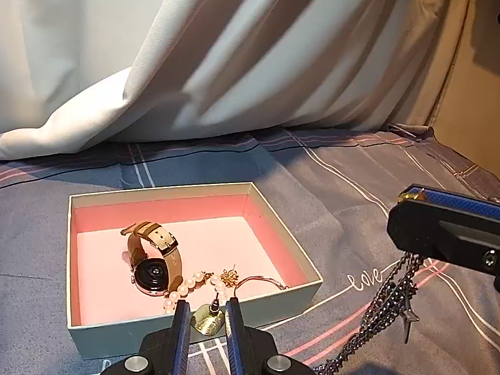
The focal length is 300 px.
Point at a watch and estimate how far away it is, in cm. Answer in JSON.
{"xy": [153, 266], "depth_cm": 26.6}
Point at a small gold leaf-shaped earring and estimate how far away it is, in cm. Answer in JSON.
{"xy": [208, 320], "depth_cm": 12.2}
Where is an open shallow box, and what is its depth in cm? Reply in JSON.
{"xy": [311, 288], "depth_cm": 22.9}
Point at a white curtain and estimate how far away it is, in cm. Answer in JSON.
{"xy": [64, 26], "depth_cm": 28.8}
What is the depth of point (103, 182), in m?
0.36
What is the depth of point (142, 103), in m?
0.34
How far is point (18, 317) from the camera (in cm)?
20.5
